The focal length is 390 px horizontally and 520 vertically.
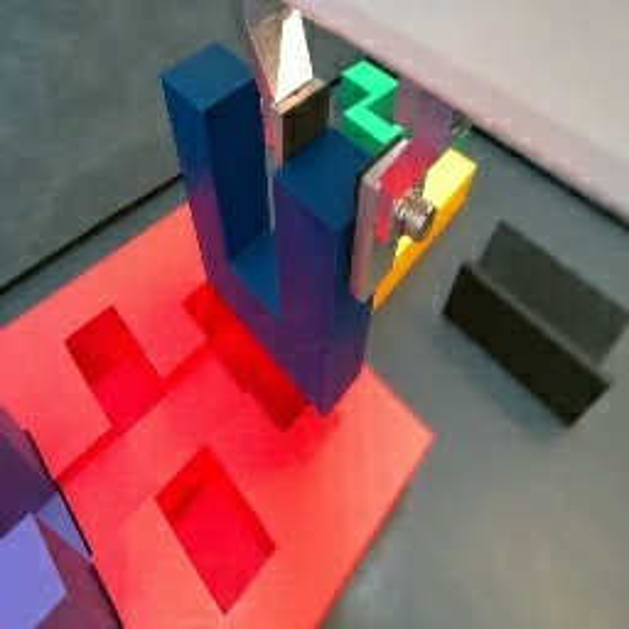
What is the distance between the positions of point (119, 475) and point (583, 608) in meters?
0.288

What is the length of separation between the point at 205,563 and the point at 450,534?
15.8 centimetres

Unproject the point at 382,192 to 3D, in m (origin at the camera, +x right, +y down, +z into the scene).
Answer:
(0.022, -0.028, 0.113)

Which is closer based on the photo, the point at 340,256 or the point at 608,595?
the point at 340,256

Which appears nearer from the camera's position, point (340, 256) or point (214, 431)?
point (340, 256)

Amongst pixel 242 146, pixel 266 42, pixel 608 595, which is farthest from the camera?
pixel 608 595

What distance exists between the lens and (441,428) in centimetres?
29.2

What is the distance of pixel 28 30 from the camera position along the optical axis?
1.079 ft

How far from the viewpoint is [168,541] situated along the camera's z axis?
0.193m

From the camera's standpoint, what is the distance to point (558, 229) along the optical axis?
1.356 ft

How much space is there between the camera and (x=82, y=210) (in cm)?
35.5

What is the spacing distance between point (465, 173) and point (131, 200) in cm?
33.6

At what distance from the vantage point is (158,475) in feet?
0.714

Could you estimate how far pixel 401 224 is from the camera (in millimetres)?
120

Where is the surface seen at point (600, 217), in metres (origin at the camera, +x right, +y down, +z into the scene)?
(0.330, -0.084, 0.428)

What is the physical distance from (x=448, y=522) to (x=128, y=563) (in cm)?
19.7

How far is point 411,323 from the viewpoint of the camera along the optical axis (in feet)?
1.113

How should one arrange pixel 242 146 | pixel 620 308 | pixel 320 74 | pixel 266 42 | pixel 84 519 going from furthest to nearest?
pixel 320 74, pixel 620 308, pixel 84 519, pixel 242 146, pixel 266 42

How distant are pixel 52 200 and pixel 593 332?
47.8 centimetres

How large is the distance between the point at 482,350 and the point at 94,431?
11.61 inches

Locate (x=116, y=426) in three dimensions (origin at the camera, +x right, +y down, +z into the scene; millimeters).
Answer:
(-116, 50, 234)

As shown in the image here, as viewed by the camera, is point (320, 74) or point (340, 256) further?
point (320, 74)

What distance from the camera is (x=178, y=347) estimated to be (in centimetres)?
24.8
